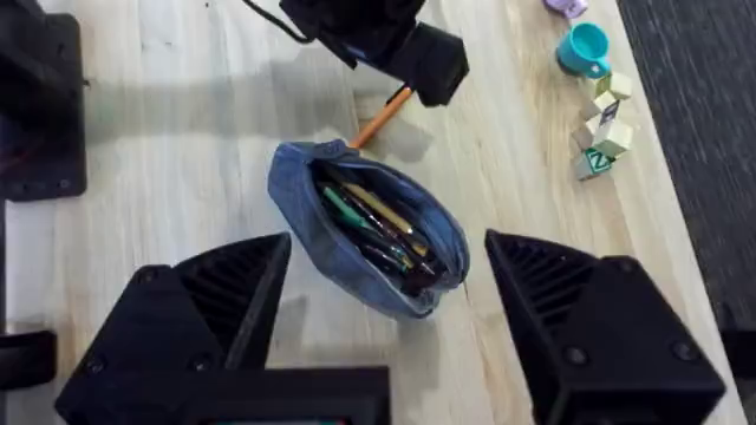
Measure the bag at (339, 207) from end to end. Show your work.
Actual size ≈ 22.6 cm
Edges: (273, 161), (454, 287)
Apparent size = √((454 − 273)² + (287 − 161)²) = 221 px
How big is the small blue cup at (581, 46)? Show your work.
Actual size ≈ 6.5 cm
Edges: (580, 24), (584, 74)
Apparent size = √((584 − 580)² + (74 − 24)²) = 50 px
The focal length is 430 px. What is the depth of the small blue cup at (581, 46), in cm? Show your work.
Distance = focal length × actual size ÷ apparent size = 430 × 6.5 ÷ 50 = 55.9 cm
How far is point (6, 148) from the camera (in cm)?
42.2
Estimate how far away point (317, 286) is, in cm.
45.8
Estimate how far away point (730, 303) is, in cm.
156.5
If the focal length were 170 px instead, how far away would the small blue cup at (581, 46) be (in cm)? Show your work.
Distance = focal length × actual size ÷ apparent size = 170 × 6.5 ÷ 50 = 22.1 cm
